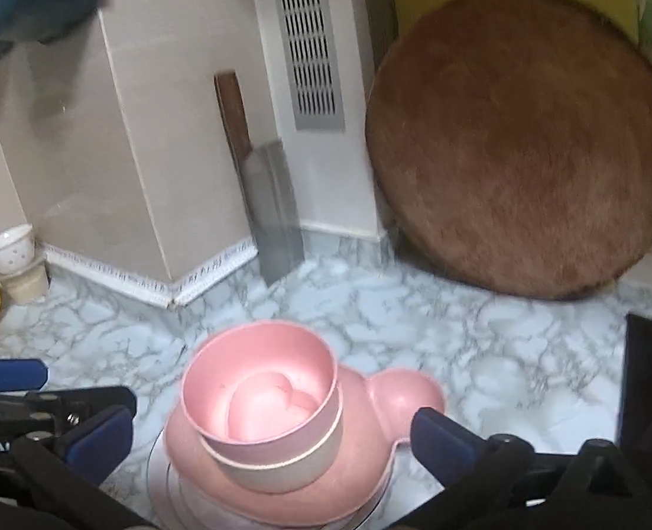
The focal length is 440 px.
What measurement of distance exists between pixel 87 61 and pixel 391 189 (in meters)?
0.400

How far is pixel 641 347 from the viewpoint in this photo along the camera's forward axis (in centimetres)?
42.9

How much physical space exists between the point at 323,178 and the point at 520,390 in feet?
1.284

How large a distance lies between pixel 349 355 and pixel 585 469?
0.426m

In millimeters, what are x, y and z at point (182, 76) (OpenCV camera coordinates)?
(-162, -228, 469)

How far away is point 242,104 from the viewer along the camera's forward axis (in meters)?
0.532

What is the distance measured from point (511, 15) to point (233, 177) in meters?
0.402

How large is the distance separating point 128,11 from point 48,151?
0.285 m

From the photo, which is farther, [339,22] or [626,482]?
[339,22]

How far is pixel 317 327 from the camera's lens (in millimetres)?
543

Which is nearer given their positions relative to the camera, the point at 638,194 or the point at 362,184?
the point at 638,194

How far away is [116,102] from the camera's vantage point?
40.9 centimetres

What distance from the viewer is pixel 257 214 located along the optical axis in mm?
601

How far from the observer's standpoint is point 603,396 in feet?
1.264

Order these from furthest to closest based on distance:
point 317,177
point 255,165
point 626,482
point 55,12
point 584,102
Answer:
point 317,177, point 255,165, point 584,102, point 55,12, point 626,482

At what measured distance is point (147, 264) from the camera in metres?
0.527

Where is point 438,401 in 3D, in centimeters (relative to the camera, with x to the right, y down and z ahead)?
(9.4, 10.9, 33.9)

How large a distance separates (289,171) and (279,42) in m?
0.197

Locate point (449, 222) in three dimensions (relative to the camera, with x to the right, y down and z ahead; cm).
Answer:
(15.8, -5.6, 54.6)

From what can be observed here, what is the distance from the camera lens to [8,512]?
4.6 cm

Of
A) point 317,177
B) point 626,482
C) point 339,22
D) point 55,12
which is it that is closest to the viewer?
point 626,482

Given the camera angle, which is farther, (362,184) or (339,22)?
(362,184)

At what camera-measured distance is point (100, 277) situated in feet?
1.992
